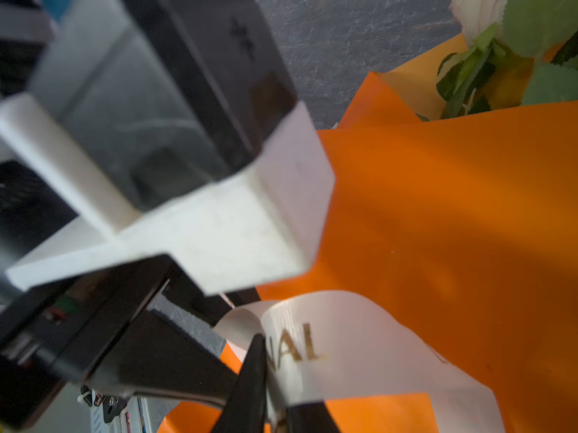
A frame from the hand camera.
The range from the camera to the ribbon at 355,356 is 0.07 m.
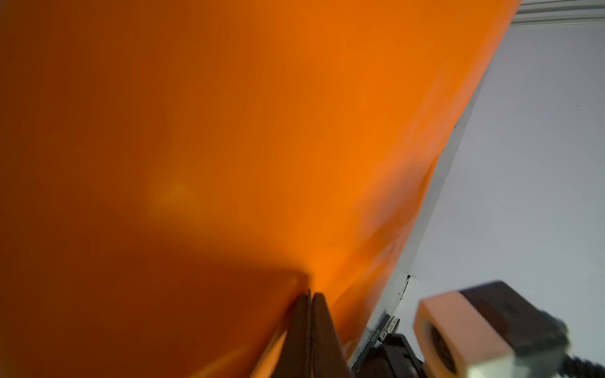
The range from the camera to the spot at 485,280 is 0.59 m.
